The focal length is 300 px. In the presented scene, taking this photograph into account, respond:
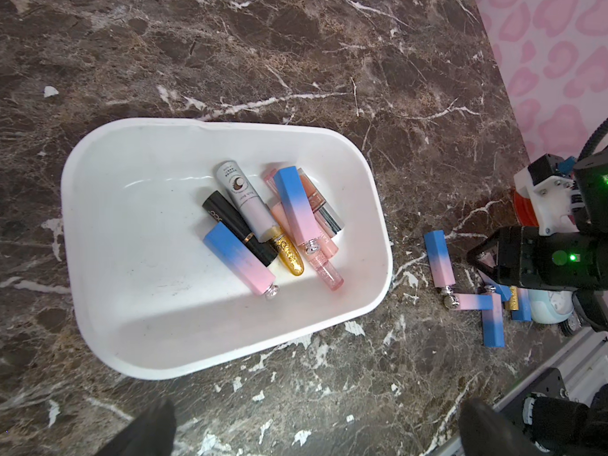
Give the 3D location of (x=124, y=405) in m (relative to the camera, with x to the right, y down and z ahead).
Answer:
(-0.134, 0.125, 0.225)

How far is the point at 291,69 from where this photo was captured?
14.78 inches

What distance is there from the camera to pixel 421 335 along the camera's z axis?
363 mm

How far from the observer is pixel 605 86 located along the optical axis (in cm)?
53.4

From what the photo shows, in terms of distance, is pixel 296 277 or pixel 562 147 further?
pixel 562 147

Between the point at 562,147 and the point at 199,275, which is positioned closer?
the point at 199,275

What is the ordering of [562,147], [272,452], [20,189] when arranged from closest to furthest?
[20,189]
[272,452]
[562,147]

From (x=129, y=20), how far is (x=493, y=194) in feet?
1.802

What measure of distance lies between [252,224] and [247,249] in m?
0.021

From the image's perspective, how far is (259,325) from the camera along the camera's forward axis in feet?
0.874

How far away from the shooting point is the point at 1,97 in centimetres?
24.4

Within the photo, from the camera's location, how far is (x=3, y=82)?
0.247m

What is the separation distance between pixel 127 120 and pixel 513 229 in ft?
1.288

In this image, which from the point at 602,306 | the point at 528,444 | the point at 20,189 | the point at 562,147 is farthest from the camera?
the point at 562,147

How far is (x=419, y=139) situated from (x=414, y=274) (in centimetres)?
19.7

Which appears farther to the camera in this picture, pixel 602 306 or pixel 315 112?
pixel 602 306

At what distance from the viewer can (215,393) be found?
252 millimetres

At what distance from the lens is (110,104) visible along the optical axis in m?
0.276

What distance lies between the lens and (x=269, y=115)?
345 millimetres

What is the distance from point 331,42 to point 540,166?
0.999 feet

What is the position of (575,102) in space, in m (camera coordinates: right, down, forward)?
(0.531, -0.229, 0.573)

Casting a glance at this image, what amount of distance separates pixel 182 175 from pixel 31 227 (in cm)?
11.3

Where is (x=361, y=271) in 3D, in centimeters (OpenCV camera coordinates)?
(6.0, 4.3, 30.9)
